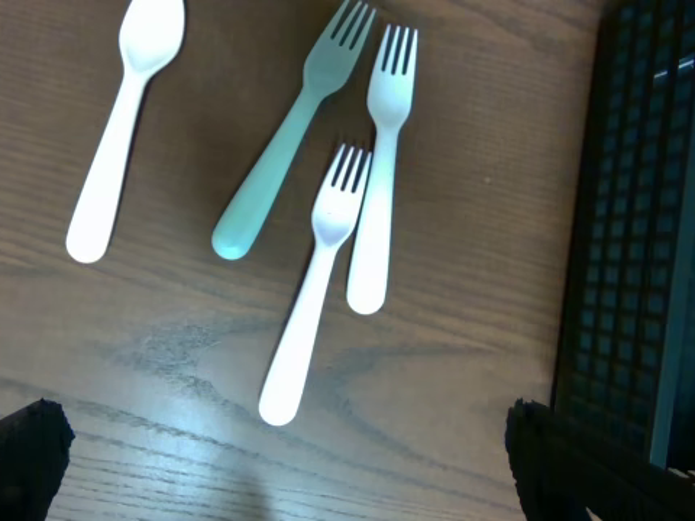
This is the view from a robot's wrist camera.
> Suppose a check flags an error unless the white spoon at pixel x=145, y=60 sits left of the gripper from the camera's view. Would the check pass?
yes
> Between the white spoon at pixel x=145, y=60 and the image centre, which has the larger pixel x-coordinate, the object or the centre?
the centre
